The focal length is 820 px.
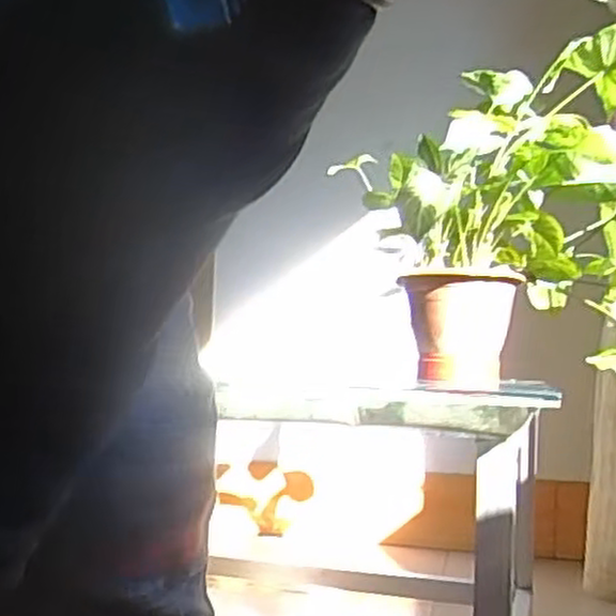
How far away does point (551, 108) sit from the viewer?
1.238 meters

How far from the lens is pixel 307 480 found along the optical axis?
2070mm

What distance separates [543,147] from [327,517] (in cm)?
120.3

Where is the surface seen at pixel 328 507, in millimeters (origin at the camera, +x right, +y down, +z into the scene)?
(55, 520, 2098)

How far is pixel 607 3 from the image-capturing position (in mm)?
1749

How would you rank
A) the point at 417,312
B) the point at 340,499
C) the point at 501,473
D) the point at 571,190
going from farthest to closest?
the point at 340,499 → the point at 571,190 → the point at 417,312 → the point at 501,473

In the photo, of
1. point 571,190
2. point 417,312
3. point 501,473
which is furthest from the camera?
point 571,190

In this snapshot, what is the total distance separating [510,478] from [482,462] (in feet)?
0.096

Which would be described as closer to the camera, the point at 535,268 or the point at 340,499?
the point at 535,268

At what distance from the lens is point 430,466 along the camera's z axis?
2.077 m

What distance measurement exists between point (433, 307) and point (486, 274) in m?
0.103

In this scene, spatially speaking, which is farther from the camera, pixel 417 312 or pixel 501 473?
pixel 417 312

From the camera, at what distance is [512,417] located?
2.480 ft

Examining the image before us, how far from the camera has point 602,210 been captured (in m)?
1.362

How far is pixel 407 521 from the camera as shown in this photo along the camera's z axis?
205.6 centimetres

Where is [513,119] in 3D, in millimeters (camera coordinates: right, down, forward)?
(305, -278, 1224)

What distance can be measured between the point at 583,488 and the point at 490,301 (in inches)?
28.08

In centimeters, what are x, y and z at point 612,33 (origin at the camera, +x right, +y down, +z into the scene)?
(45.5, -40.8, 124.1)

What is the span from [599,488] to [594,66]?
85.0 centimetres

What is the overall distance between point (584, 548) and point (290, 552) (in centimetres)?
74.1

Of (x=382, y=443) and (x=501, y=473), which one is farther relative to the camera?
(x=382, y=443)

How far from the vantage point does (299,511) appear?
2.086m

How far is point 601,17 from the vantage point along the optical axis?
1776mm
